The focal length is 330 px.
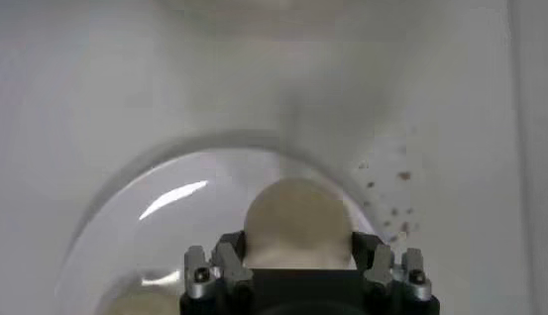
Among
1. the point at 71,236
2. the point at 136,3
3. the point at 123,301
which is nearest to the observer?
the point at 123,301

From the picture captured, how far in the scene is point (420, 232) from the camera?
1.170 ft

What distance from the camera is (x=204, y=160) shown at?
0.32 metres

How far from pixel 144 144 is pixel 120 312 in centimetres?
15.6

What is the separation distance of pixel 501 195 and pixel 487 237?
52mm

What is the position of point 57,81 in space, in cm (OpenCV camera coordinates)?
(-21.7, -7.6, 33.5)

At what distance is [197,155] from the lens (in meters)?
0.31

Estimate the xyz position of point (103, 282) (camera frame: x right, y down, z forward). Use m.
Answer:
(-0.157, 0.115, 0.303)

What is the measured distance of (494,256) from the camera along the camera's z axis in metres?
0.36

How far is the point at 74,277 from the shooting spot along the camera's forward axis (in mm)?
293

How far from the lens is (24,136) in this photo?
0.33 meters

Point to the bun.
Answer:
(296, 223)

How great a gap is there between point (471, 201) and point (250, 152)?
260 millimetres

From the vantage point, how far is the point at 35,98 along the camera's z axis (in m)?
0.33

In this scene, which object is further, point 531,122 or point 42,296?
point 531,122

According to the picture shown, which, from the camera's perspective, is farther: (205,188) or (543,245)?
(543,245)

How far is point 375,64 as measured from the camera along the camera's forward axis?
37.6 centimetres

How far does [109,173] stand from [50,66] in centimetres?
12.5
